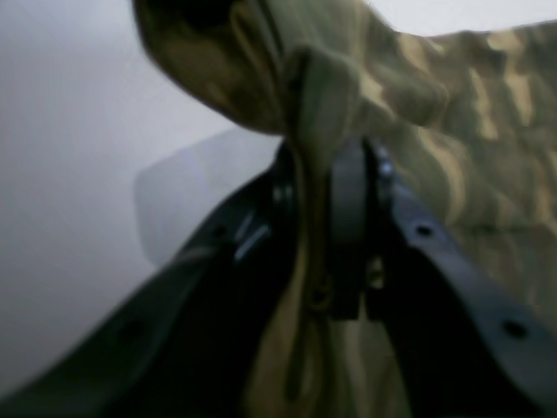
> From the camera, how far is the spot at (348, 211)? [millimetres] Just the number.
95
> Which of the spot at (502, 321) and the spot at (185, 170) is at the front, depth-wise?
spot at (502, 321)
> What's the range from the camera to the spot at (18, 373)? [millimetres] Just the number.
241
> Taking depth into account, what's the distance between the spot at (103, 266) and the spot at (185, 170)? [millimetres] Just the number.
67
> Compute the norm of the vector from the spot at (502, 321) to the spot at (362, 220). [millimetres] Just the number.
40
> Which is nearer to the camera, would you say: the spot at (362, 220) or the spot at (516, 5)?
spot at (362, 220)
